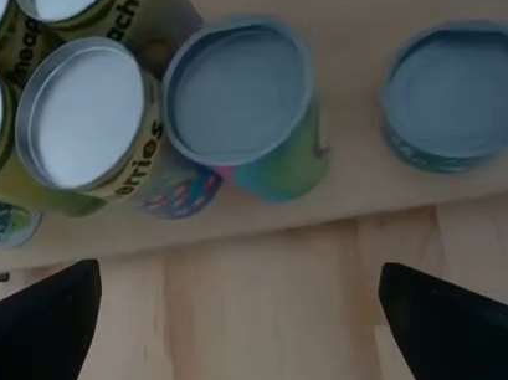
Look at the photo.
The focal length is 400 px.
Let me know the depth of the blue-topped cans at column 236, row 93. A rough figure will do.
Approximately 0.18m
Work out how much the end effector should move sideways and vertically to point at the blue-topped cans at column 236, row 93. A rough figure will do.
0.00m to the left, then 0.05m up
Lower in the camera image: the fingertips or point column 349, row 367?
Point column 349, row 367
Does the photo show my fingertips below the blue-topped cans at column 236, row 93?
Yes
